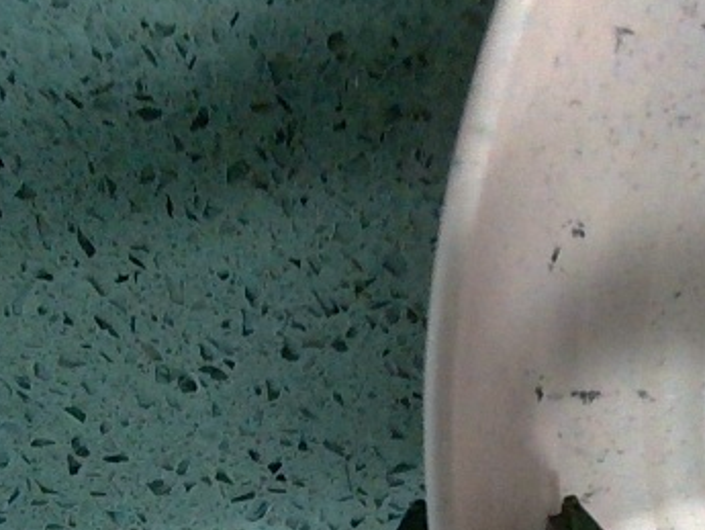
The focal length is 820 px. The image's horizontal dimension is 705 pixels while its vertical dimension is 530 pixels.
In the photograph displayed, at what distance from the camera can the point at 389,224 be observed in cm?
10.4

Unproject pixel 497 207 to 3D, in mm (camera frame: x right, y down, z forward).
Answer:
(15, -6, 85)

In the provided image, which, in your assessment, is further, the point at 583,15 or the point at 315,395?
the point at 315,395

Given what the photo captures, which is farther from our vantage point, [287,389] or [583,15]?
[287,389]

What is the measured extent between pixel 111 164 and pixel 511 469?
6.1 cm

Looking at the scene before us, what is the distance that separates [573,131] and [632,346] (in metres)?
0.029

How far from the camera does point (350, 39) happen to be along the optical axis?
10.1 centimetres

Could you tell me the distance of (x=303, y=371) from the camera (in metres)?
0.108

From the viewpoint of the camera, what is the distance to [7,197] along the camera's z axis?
0.106 metres

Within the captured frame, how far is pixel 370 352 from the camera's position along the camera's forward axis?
0.107 metres

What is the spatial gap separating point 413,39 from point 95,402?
0.203 ft

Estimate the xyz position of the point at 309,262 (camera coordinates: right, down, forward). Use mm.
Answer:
(-5, 0, 105)

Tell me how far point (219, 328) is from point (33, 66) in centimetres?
3.8

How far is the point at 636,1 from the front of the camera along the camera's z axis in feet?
0.294

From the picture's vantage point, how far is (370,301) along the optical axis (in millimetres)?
106

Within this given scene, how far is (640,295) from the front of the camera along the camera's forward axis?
100mm

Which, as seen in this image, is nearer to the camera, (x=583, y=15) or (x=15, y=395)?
(x=583, y=15)

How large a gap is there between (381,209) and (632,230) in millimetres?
31

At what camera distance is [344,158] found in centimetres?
10.3

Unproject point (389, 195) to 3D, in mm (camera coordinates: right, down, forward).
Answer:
(5, -8, 104)
